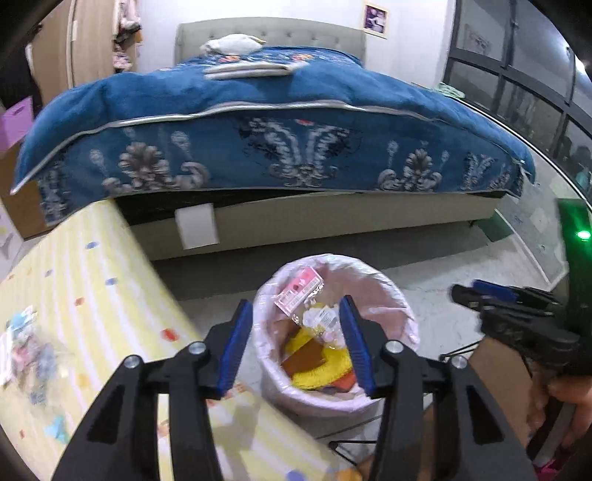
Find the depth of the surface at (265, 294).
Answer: 355 mm
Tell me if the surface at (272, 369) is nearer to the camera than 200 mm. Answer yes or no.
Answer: no
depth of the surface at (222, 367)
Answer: 62 mm
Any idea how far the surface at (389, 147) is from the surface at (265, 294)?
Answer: 385 mm
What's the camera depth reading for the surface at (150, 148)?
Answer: 307 mm
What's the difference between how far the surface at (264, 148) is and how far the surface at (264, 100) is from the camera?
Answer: 66 mm
